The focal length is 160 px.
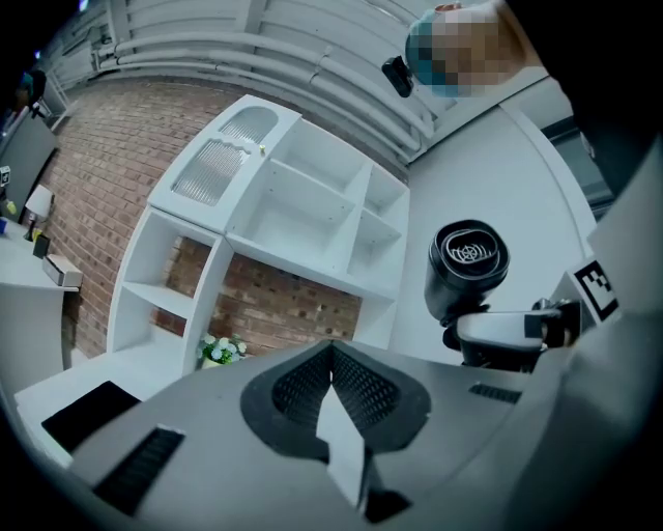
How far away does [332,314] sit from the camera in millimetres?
844

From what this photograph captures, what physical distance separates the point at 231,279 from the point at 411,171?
1.786m

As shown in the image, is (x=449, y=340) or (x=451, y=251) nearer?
(x=451, y=251)

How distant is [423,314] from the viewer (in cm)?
85.2

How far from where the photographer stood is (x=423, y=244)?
1.030 metres

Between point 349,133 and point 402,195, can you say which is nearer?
point 402,195

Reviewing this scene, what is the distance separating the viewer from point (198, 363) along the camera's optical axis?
440 millimetres

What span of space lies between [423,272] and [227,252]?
1.097 metres

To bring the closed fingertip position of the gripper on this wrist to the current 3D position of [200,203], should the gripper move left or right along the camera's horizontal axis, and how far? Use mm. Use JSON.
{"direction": "left", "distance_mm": 393}

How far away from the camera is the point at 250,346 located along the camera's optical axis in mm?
647

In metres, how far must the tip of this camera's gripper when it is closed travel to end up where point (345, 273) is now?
0.454

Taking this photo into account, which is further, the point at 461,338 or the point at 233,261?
the point at 233,261

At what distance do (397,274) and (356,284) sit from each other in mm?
240

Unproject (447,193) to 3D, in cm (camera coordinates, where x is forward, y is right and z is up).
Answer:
(94.4, 86.7, 52.1)

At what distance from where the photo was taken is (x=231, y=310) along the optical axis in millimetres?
642

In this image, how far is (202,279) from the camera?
14.57 inches

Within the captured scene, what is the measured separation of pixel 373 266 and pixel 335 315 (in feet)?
1.156

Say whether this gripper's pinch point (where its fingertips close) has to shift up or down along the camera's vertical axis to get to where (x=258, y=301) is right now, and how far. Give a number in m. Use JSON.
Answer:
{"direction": "down", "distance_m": 0.126}

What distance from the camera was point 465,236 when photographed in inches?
4.52

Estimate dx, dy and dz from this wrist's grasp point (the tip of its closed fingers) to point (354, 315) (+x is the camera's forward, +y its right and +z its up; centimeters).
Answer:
(79.1, 14.1, -25.7)

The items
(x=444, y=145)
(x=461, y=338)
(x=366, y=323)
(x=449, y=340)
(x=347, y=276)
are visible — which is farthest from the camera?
(x=444, y=145)

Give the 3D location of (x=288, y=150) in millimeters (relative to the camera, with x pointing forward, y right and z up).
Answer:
(723, -222, 608)

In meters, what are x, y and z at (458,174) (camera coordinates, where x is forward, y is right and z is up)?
(0.877, 0.955, 0.662)

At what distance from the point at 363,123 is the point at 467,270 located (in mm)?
1462

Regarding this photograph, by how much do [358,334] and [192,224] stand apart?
0.854m

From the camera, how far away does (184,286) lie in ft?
1.852

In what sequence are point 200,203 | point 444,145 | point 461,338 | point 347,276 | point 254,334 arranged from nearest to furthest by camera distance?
point 461,338, point 200,203, point 347,276, point 254,334, point 444,145
